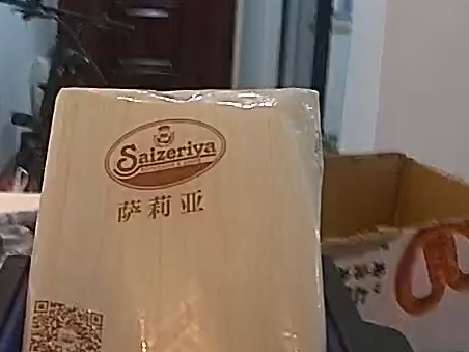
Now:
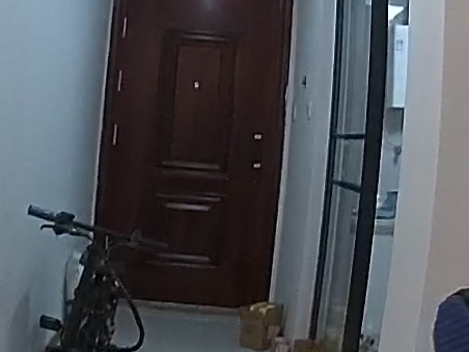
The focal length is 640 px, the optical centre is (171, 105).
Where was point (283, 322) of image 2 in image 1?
hidden
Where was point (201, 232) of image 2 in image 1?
[162, 39]
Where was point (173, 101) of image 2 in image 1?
out of view
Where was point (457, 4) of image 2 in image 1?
out of view
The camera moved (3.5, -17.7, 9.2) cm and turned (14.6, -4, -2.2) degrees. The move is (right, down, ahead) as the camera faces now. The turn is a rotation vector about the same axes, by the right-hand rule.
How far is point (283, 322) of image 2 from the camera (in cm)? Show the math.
In image 1: hidden, so can't triangulate
Estimated depth ≈ 355.1 cm
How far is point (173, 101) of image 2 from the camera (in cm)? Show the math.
In image 1: out of view, so can't triangulate
Estimated depth ≈ 418.4 cm
